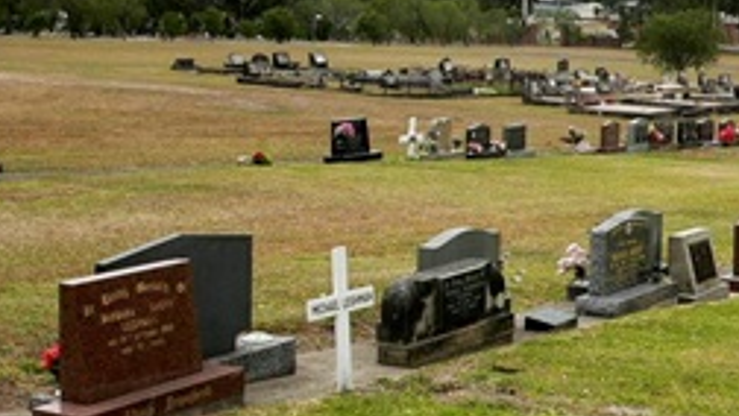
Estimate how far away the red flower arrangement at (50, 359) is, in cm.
1014.1
